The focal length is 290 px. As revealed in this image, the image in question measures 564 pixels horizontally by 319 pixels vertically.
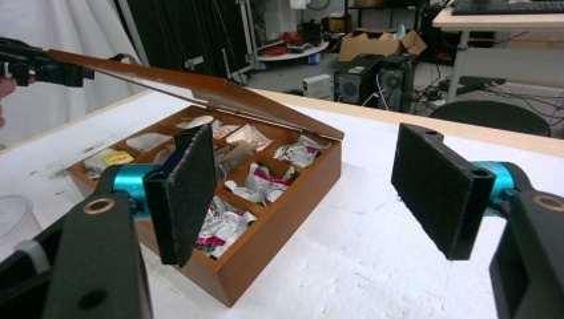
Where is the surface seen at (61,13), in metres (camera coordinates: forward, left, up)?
(1.406, 1.078, 0.712)

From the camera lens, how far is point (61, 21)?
141.5cm

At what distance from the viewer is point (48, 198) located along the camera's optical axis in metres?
0.378

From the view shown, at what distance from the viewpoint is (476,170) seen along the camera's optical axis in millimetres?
74

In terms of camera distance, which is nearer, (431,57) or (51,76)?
(51,76)

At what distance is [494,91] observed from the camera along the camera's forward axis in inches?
79.37

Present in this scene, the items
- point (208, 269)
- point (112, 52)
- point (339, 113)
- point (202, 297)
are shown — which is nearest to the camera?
point (208, 269)

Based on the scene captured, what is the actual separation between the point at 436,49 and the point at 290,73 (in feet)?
4.336

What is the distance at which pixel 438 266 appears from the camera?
9.44 inches

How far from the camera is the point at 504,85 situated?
2.069 metres

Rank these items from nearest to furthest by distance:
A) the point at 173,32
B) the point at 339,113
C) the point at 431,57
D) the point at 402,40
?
1. the point at 339,113
2. the point at 173,32
3. the point at 402,40
4. the point at 431,57

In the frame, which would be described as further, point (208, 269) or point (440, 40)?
point (440, 40)

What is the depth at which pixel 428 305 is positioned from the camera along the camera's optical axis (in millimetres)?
215

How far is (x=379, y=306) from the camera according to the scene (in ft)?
0.717

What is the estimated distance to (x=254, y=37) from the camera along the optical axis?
2702mm

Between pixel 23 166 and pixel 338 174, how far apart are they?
19.32 inches

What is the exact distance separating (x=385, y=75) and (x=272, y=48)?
5.220 ft

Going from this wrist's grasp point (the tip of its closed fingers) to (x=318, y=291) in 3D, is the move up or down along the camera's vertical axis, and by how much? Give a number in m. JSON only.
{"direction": "down", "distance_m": 0.101}

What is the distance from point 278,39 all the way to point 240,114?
2869mm

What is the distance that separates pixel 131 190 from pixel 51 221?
13.83 inches

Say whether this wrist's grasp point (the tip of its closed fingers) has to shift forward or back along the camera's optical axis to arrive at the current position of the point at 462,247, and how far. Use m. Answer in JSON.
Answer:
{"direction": "back", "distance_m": 0.034}

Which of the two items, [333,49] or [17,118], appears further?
[333,49]

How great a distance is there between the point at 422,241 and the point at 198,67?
2073 millimetres

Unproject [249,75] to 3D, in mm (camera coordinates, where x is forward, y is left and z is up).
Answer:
(2742, 307, 797)

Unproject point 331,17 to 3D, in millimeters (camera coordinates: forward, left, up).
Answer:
(3150, -547, 1545)

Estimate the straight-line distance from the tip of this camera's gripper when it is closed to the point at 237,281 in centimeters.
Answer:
15.1

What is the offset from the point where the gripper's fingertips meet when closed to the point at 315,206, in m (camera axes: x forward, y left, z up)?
(0.200, -0.028, -0.045)
